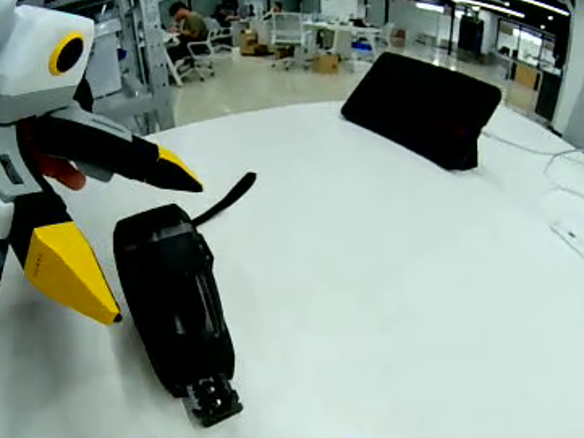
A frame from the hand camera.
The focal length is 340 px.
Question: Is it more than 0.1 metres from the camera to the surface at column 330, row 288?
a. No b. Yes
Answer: b. Yes

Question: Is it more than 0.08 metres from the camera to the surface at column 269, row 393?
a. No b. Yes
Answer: b. Yes

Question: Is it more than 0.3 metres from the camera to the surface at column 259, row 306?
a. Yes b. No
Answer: b. No

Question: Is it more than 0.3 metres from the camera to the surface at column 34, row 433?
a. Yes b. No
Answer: b. No

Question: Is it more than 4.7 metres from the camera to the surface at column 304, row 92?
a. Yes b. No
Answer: b. No

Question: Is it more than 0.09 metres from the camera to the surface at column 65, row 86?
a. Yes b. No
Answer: a. Yes

